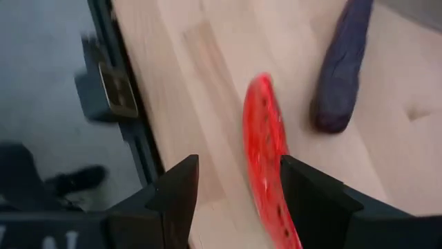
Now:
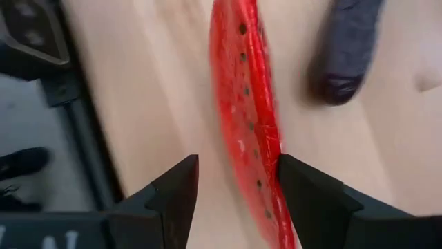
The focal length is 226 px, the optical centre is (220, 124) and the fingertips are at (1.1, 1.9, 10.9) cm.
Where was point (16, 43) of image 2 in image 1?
[113, 106]
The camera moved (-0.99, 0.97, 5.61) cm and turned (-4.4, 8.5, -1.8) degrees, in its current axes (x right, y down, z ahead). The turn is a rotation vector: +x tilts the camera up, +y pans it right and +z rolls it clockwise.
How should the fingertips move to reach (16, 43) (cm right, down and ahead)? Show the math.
Match in image 1: (113, 106)
Lens distortion: small
Without the rotation = (113, 106) rotated by (4.4, -8.5, 1.8) degrees = (68, 82)
Disparity in x = 68 − 16 = 52 px
Pixels from centre = 68 − 220 = -152 px
Depth = (focal length × move right − pixels from centre × move ahead) / disparity = (226 × (-0.99) − (-152) × 5.61) / 52 = (-223.74 − (-852.72)) / 52 = 628.98 / 52 = 12.1 cm
Right of the camera ≈ -11.1 cm
Down from the camera ≈ -4.4 cm
Offset = (right, down, depth) − fingertips = (-11.1, -4.4, 12.1) − (1.1, 1.9, 10.9) = (-12.2, -6.3, 1.2) cm
Would the fingertips close on that exact spot? no
